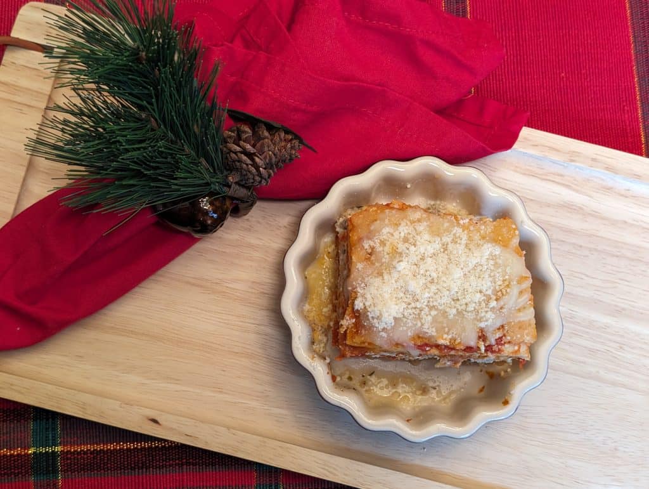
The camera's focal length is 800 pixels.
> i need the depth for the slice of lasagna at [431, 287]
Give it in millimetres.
Its depth is about 364 millimetres.
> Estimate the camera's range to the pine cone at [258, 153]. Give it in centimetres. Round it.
I'd say 36 centimetres.
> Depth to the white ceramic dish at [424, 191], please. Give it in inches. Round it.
It's roughly 16 inches from the lens.
